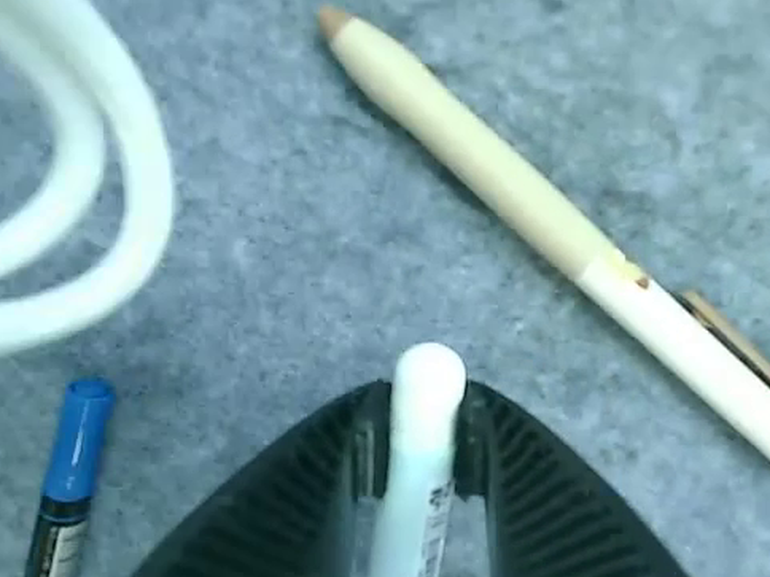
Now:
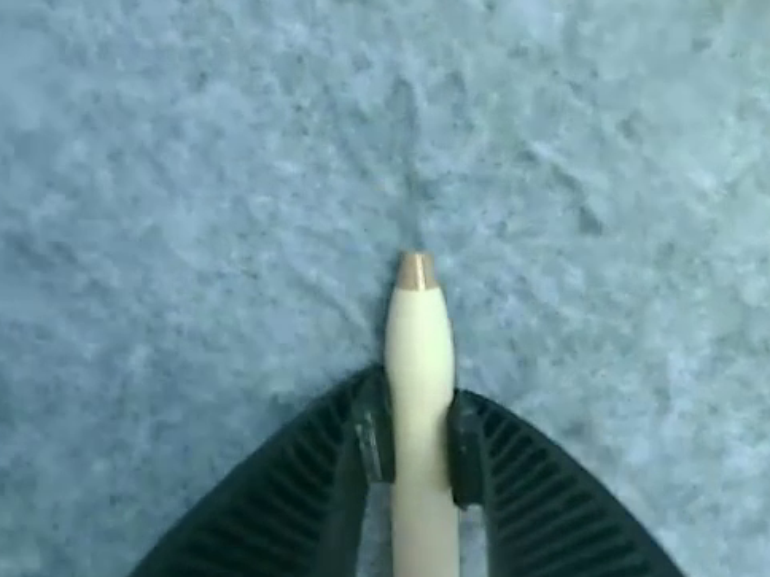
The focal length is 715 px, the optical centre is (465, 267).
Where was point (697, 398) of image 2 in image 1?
[699, 125]
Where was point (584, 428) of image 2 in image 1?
[611, 187]
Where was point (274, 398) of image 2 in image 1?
[352, 249]
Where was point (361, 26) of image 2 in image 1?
out of view
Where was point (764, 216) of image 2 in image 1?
out of view
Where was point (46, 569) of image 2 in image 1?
[234, 450]
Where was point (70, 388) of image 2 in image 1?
[201, 294]
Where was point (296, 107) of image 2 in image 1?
[283, 4]
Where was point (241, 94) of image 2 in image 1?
[239, 11]
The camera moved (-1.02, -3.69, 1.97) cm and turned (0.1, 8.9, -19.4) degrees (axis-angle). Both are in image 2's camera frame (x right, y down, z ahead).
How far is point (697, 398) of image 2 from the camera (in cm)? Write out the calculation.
In image 1: (699, 125)
Lens distortion: small
With the camera's turn undone = (699, 125) rotated by (-0.1, -8.9, 19.4) degrees = (615, 196)
Parallax in y = 196 − 398 = -202 px
Pixels from centre = 196 − 267 = -71 px
Depth = (focal length × move down − pixels from centre × move ahead) / parallax = (715 × (-3.69) − (-71) × 1.97) / (-202) = (-2638.35 − (-139.87)) / (-202) = -2498.48 / (-202) = 12.4 cm
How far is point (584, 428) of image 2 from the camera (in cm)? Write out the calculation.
In image 1: (611, 187)
Lens distortion: small
With the camera's turn undone = (611, 187) rotated by (-0.1, -8.9, 19.4) degrees = (518, 223)
Parallax in y = 223 − 428 = -205 px
Pixels from centre = 223 − 267 = -44 px
Depth = (focal length × move down − pixels from centre × move ahead) / parallax = (715 × (-3.69) − (-44) × 1.97) / (-205) = (-2638.35 − (-86.68)) / (-205) = -2551.67 / (-205) = 12.4 cm
